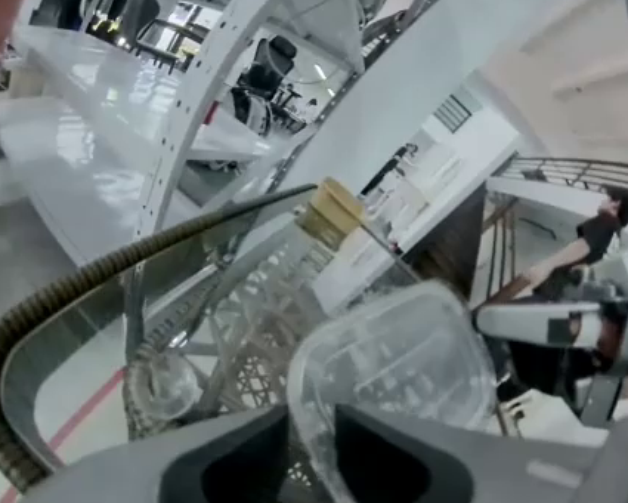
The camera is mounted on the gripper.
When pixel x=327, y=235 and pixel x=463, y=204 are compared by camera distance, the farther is pixel x=463, y=204.
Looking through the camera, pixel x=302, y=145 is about 69.7 centimeters away.
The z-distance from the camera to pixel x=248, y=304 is 17.3 centimeters.
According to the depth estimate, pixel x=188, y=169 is 95.6 centimeters from the camera.
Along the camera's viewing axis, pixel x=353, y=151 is 64.7 centimeters out.
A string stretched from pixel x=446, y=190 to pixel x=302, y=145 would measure 272.8 centimeters.
